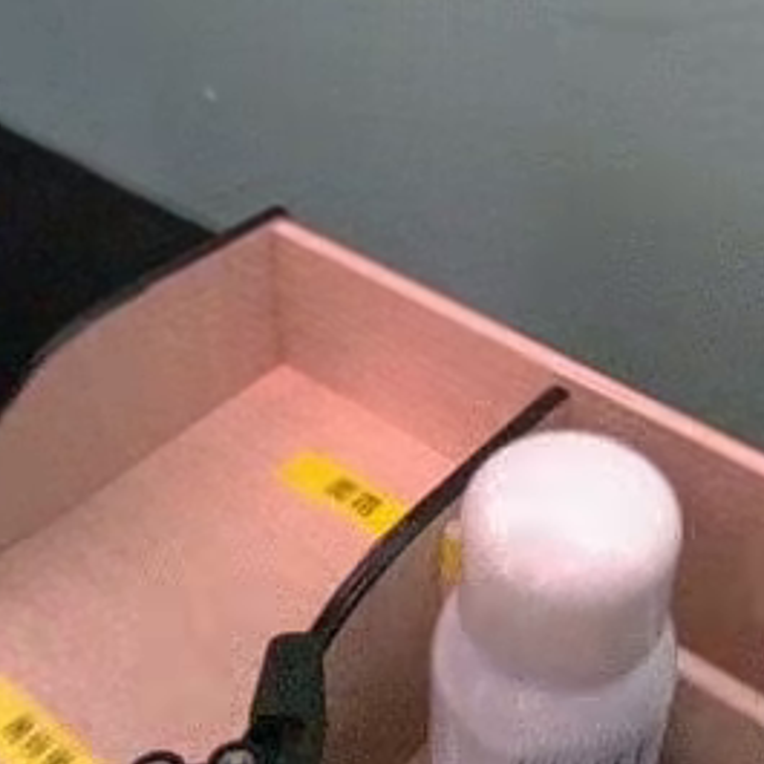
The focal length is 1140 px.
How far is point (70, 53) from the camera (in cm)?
58.8
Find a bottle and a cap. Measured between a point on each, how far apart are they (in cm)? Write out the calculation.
Bottle: pixel (554, 627), depth ≈ 17.3 cm
Cap: pixel (569, 511), depth ≈ 17.5 cm
Offset across the image ≈ 1.7 cm
Depth offset = 17.5 − 17.3 = 0.2 cm
Straight-line distance = √(offset across the image² + depth offset²) = √(1.7² + 0.2²) = 1.7 cm
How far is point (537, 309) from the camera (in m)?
0.47
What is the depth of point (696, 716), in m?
0.24
